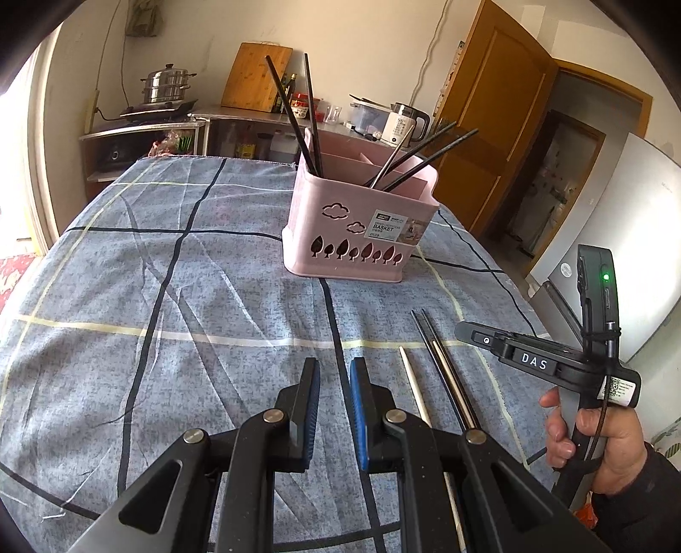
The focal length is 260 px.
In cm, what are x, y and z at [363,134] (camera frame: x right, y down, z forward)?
(13.4, -85.2, 116.8)

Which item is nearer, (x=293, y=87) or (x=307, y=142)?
(x=307, y=142)

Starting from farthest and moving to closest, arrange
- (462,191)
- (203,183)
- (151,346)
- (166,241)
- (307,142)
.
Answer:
(462,191)
(203,183)
(166,241)
(307,142)
(151,346)

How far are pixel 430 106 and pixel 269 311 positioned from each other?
185.1cm

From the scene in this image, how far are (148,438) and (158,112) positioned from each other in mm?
1315

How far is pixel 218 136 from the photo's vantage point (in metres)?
1.127

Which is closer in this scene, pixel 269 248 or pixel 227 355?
pixel 227 355

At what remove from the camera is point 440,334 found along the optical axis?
0.270 metres

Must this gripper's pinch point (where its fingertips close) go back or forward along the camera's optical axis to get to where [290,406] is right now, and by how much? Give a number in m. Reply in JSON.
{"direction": "back", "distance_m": 0.045}

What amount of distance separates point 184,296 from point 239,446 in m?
0.190

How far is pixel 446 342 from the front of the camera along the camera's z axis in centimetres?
26.3

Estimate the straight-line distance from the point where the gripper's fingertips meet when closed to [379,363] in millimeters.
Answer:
101

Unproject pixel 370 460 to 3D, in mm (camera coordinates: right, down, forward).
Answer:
(9, 47, 65)

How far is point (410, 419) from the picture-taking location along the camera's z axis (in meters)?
0.076

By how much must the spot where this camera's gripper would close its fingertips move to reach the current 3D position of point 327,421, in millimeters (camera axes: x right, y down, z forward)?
(-7, 54, 43)

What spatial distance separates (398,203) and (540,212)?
397.4cm

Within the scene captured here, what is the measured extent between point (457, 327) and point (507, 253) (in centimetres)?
332.4

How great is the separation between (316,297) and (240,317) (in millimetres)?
78

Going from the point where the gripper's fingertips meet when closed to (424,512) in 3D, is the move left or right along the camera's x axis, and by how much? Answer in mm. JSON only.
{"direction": "right", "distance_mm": 20}

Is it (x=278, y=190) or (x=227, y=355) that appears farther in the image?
(x=278, y=190)

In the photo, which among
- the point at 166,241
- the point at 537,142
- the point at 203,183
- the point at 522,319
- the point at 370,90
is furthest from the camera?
the point at 537,142

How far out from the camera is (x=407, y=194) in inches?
11.09

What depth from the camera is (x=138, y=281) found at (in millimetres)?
202

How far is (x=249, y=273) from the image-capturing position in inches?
9.91

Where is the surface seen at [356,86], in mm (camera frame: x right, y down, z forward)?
(118, -1288, 1203)

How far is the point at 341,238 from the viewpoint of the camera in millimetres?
263

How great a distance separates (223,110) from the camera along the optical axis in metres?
0.975
